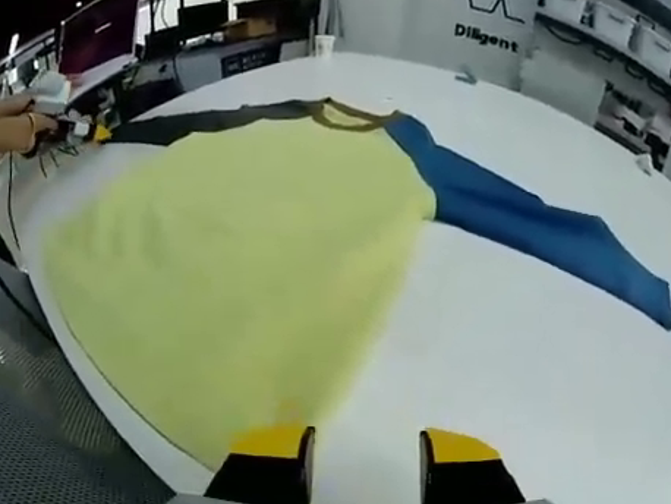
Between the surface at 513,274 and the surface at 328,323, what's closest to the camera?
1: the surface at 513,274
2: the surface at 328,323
2: the surface at 328,323
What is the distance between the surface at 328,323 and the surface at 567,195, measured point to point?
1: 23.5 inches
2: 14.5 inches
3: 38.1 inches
2: 14.5 inches
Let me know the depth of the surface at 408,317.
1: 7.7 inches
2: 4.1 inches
1: 7.7 inches
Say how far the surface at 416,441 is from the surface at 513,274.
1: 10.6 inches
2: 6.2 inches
2: 6.2 inches
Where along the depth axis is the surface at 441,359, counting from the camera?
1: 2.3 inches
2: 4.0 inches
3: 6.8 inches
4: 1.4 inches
3: 6.8 inches
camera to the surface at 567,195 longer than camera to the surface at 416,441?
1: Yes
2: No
1: Yes
